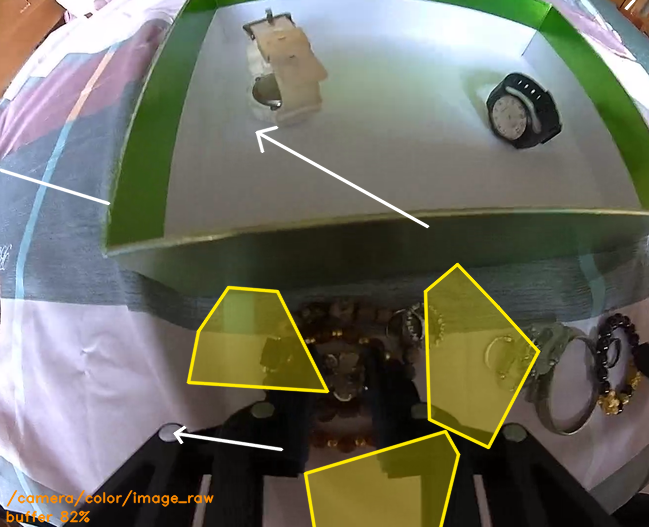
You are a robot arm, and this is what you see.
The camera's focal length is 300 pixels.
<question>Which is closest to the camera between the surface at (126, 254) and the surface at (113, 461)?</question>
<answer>surface at (126, 254)</answer>
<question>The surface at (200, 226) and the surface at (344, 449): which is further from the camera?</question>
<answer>surface at (200, 226)</answer>
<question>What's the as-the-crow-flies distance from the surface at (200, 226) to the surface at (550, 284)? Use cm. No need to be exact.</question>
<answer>19</answer>
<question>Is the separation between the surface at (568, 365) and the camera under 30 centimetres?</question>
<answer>yes</answer>
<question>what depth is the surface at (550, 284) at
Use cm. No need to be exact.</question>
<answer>14</answer>
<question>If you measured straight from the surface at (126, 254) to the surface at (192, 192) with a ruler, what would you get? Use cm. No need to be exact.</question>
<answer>8</answer>
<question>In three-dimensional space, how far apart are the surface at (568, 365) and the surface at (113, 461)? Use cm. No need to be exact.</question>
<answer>27</answer>
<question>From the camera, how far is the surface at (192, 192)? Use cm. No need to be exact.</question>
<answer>14</answer>
